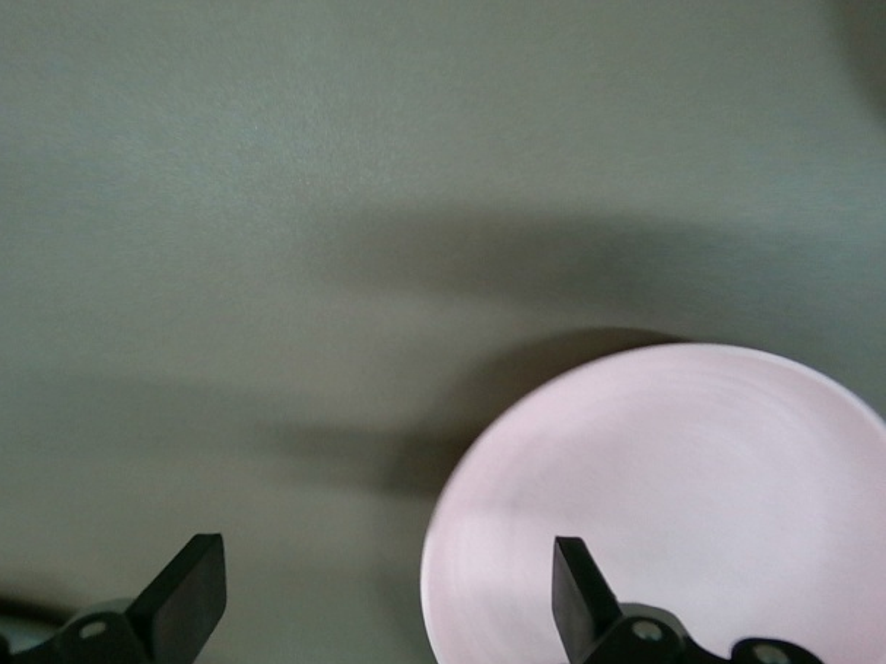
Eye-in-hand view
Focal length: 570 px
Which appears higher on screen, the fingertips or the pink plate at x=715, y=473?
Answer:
the pink plate at x=715, y=473
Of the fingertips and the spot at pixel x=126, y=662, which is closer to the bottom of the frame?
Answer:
the spot at pixel x=126, y=662
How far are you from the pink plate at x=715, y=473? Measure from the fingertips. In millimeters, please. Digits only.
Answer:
144
